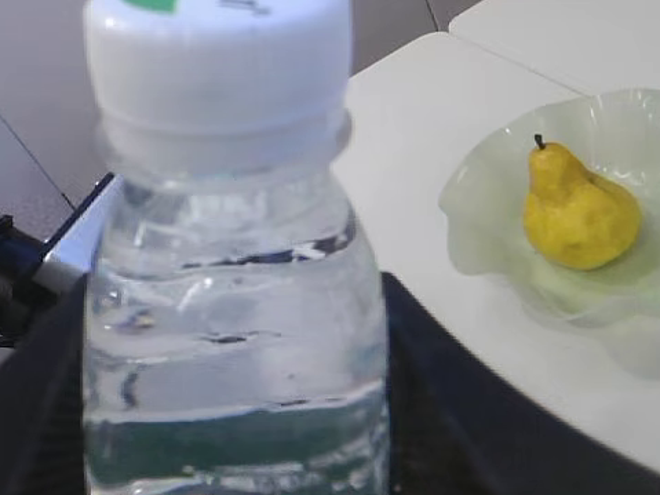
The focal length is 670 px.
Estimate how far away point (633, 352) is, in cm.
41.6
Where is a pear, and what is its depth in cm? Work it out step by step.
Location: (582, 215)
Opposite edges: (541, 252), (595, 174)
Size in the image = sqrt((595 - 541)^2 + (252 - 174)^2) = 95 px
Actual size ≈ 6.6 cm
Distance = focal length * actual size / size in the image = 670 * 6.6 / 95 = 46.5 cm
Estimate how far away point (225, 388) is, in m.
0.081
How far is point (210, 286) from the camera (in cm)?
8.4
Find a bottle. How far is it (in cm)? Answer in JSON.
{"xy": [234, 352], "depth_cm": 8.1}
